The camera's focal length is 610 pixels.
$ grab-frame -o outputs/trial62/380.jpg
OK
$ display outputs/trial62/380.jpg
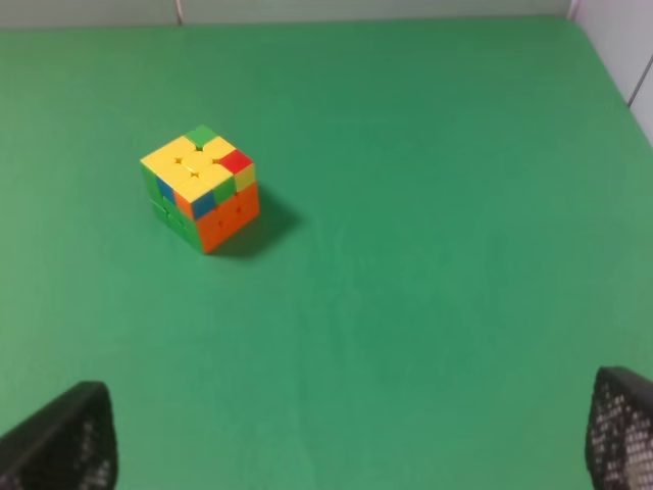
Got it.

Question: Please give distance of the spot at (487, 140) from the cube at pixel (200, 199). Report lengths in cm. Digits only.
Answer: 26.2

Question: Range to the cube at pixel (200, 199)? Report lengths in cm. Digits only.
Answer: 40.3

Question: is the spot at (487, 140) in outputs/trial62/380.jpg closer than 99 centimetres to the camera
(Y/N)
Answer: Y

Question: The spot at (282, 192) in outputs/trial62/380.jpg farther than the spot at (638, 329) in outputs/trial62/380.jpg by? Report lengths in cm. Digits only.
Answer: 7.5

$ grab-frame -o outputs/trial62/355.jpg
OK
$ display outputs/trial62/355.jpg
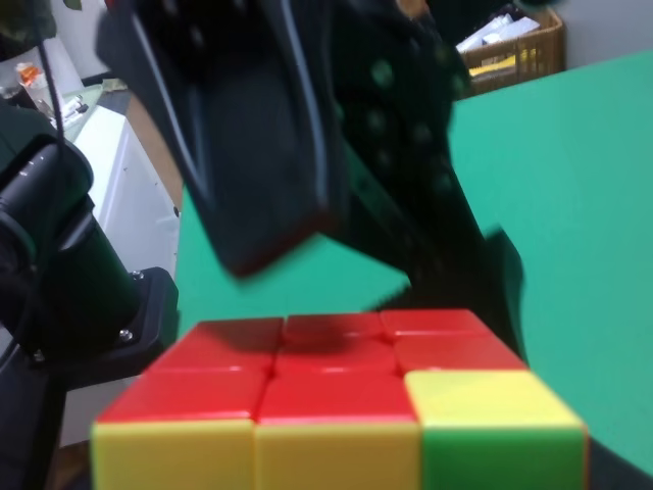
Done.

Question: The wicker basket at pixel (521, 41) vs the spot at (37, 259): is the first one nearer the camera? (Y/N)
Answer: N

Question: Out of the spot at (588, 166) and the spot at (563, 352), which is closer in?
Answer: spot at (563, 352)

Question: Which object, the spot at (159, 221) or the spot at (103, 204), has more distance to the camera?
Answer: spot at (159, 221)

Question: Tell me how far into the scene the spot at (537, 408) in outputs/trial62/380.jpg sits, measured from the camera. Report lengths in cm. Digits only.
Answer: 37.3

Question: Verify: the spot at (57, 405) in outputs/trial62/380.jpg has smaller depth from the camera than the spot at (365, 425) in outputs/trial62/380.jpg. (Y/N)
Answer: Y

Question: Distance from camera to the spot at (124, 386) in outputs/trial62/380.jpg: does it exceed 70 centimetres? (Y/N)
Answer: N

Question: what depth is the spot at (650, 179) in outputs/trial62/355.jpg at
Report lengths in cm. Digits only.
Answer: 54.7

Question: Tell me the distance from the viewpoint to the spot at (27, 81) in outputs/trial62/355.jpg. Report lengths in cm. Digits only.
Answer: 158.7

